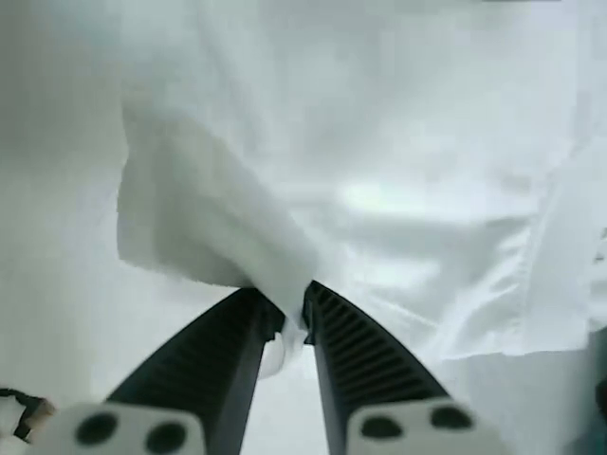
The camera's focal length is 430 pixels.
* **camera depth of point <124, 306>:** 0.182 m
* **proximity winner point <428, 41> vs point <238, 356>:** point <238, 356>
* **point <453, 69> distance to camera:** 0.133 m
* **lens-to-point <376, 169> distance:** 0.150 m
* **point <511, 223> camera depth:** 0.155 m
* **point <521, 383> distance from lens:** 0.189 m
